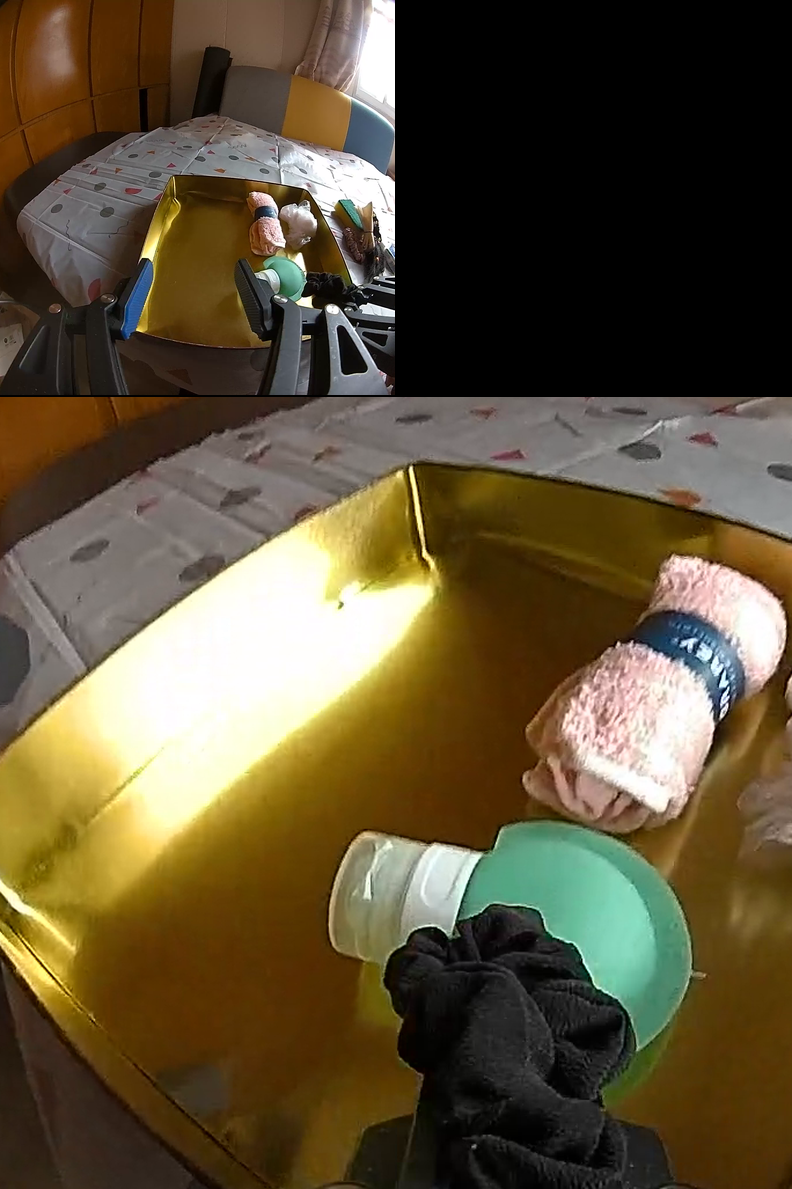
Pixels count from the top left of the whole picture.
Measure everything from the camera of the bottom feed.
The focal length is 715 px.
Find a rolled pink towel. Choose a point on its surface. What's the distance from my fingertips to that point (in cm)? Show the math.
Where the fingertips would meet: pixel (509, 1075), depth ≈ 12.9 cm
Rolled pink towel: pixel (652, 699), depth ≈ 20.2 cm
Ahead = object depth - fingertip depth = 20.2 - 12.9 = 7.3 cm
Right of the fingertips ≈ 4.3 cm
Down from the fingertips ≈ -8.9 cm
Straight-line distance = √(ahead² + right² + down²) = √(7.3² + 4.3² + (-8.9)²) = 12.3 cm
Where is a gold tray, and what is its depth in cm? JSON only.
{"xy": [232, 764], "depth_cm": 25.6}
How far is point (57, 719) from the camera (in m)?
0.214
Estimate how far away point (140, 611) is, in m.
0.338
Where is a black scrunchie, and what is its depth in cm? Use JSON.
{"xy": [520, 1032], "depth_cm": 9.2}
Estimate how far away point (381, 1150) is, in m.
0.088
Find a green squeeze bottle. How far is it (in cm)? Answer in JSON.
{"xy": [579, 902], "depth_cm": 17.4}
